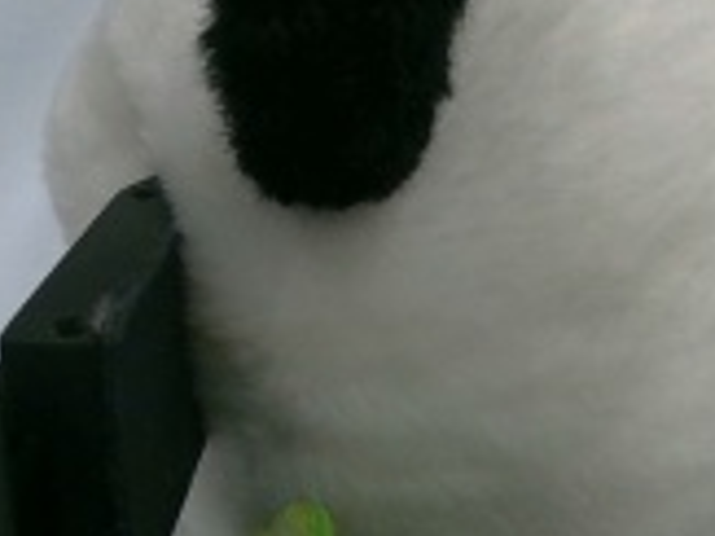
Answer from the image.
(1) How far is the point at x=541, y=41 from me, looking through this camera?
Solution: Approximately 6.6 centimeters.
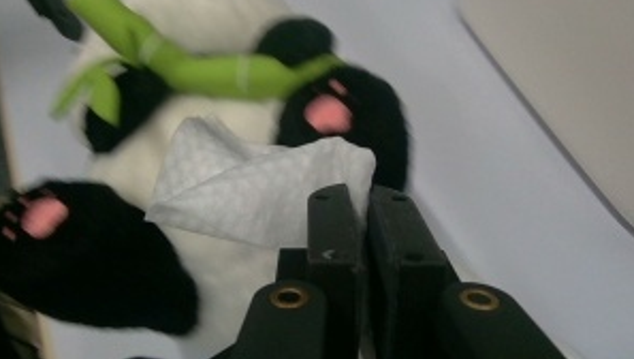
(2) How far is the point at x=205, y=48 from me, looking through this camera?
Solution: Approximately 21.6 centimeters.
